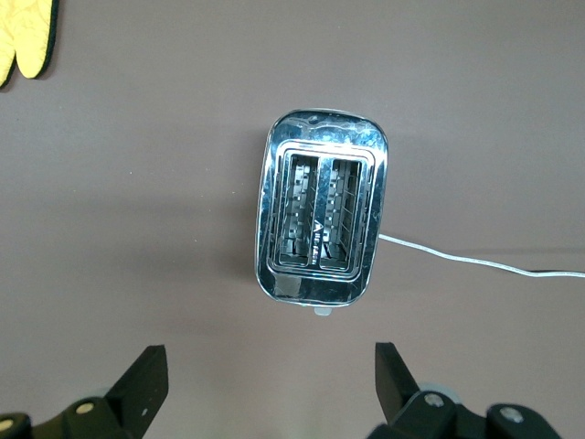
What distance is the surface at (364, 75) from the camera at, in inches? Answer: approximately 23 inches
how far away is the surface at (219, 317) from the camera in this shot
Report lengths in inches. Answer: approximately 26 inches
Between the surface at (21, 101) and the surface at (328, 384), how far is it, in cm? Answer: approximately 74 centimeters
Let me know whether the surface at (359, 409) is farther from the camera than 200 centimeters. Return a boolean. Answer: false
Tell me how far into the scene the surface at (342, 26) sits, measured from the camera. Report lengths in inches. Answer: approximately 23 inches
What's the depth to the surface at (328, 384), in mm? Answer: approximately 671 millimeters
